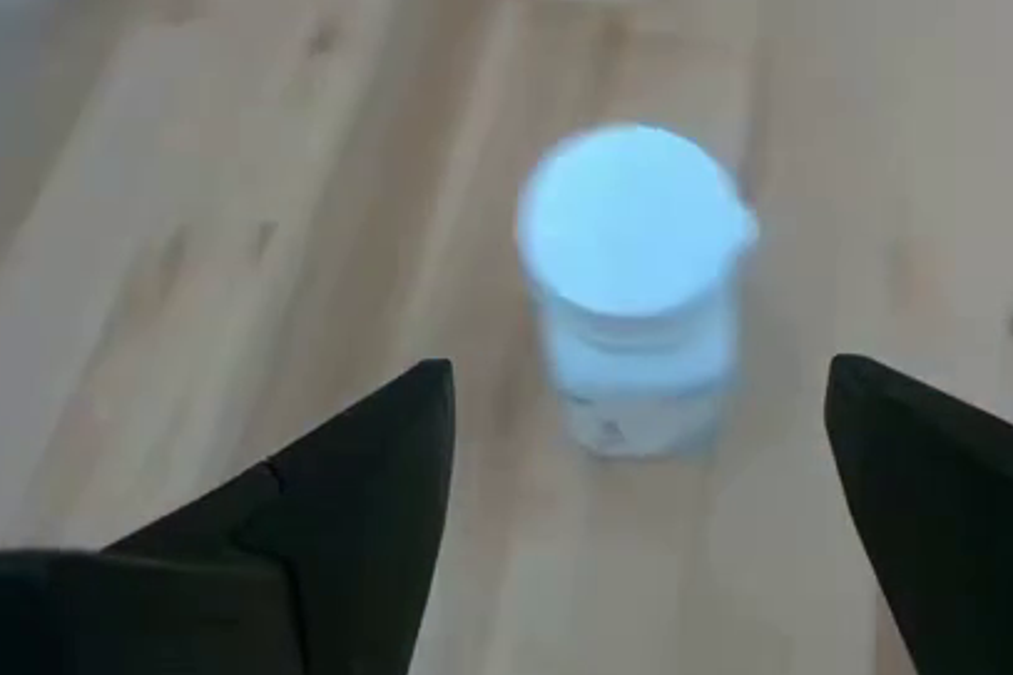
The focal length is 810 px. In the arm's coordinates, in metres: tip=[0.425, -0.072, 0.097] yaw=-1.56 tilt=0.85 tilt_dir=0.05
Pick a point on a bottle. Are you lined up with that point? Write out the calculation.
Bottle: pixel (628, 307)
Where the gripper would land, going straight down: (630, 531)
Gap right in the picture: about -0.001 m
Gap up in the picture: about 0.021 m
Picture right, in the arm's axes = (cos(yaw), sin(yaw)) = (cos(-1.56), sin(-1.56)) = (0.011, -1.000)
Picture up, in the arm's axes = (-sin(yaw), cos(yaw)) = (1.000, 0.011)
Move = gap right * picture right + gap up * picture up = -0.001 * (0.011, -1.000) + 0.021 * (1.000, 0.011) = (0.021, 0.001) m
Target = tip + move = (0.425, -0.072) + (0.021, 0.001) = (0.446, -0.071) m
Length of the move = sqrt(0.021^2 + 0.001^2) = 0.021 m
Lined up (within 0.02 m)? 0.021 >= 0.02, so no
